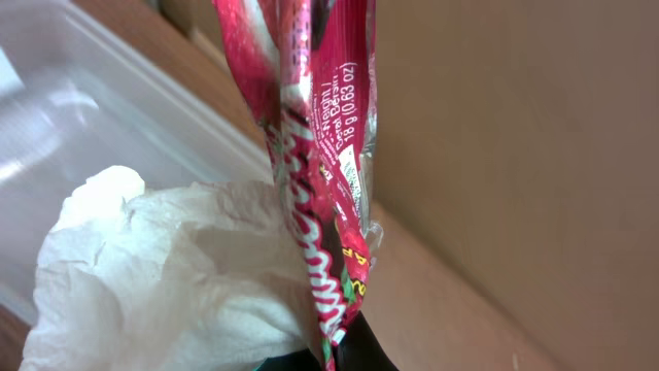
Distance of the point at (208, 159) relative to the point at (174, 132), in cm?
In the real scene, the point at (174, 132) and the point at (208, 159) are separated by 5.0 cm, point to point.
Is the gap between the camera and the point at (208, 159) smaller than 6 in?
no
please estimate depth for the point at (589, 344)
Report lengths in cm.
In this image, the depth of the point at (589, 344) is roughly 39.2 cm.
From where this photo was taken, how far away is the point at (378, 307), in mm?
The depth of the point at (378, 307) is 382 mm.
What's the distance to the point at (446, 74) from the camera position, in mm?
The point at (446, 74) has a depth from the camera of 284 mm.
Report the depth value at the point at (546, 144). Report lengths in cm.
The point at (546, 144) has a depth from the camera of 27.2 cm.
